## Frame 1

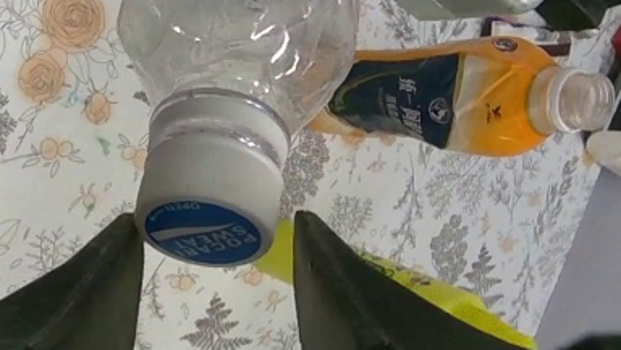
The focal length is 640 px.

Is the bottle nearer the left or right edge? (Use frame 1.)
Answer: right
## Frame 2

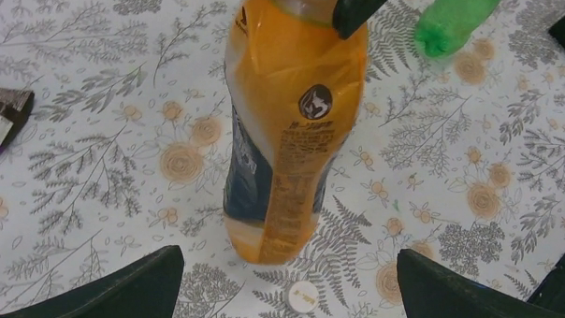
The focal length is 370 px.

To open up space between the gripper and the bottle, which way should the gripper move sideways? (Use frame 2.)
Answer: left
